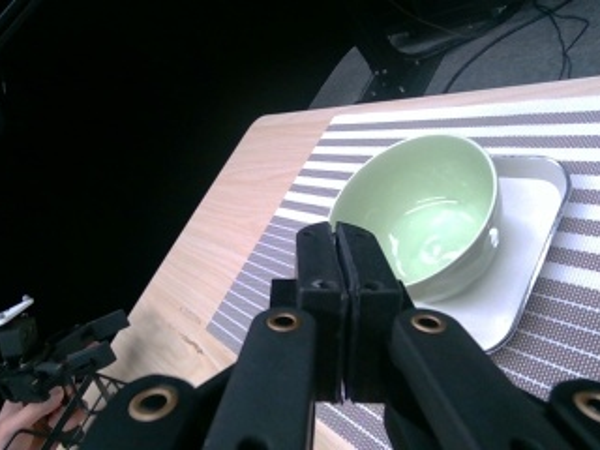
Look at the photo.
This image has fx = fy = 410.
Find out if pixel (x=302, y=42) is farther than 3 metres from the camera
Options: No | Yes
No
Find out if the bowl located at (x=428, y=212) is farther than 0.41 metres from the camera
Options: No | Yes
No
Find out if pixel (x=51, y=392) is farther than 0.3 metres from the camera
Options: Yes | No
Yes
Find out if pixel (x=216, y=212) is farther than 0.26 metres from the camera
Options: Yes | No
Yes
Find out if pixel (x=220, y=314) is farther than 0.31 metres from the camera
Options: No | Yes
Yes
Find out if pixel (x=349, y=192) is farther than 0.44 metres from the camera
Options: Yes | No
No
